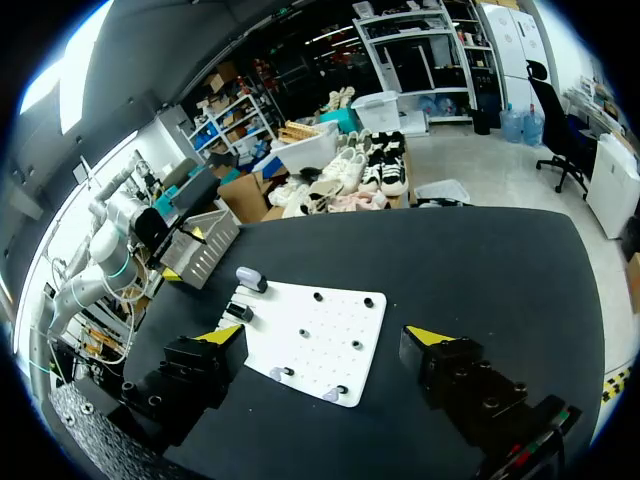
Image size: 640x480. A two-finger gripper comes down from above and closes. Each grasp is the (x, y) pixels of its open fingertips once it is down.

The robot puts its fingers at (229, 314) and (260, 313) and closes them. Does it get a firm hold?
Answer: Yes

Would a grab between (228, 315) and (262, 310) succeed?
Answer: Yes

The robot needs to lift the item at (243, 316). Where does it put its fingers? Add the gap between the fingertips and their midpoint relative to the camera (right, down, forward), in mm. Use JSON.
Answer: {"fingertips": [[229, 314], [260, 314]], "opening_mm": 81, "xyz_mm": [-146, 116, 349]}

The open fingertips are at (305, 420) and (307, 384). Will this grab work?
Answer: No

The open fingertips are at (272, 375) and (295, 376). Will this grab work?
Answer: Yes

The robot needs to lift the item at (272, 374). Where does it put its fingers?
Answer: [[272, 392], [295, 353]]

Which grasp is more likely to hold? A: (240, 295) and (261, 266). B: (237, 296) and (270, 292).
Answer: A

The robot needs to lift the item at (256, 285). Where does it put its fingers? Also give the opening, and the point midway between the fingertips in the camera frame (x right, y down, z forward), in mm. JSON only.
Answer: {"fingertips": [[249, 292], [261, 272]], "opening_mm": 44, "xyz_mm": [-124, 57, 364]}

